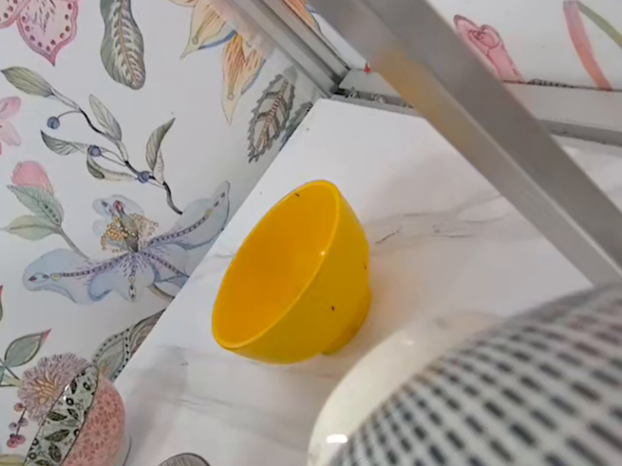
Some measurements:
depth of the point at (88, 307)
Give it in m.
0.694 m.
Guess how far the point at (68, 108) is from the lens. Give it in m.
0.638 m.
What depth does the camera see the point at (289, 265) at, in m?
0.423 m.
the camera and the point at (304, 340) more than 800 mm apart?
Nope.
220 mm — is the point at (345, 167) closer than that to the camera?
Nope.
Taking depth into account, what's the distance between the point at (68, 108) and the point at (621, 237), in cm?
59.2 cm.
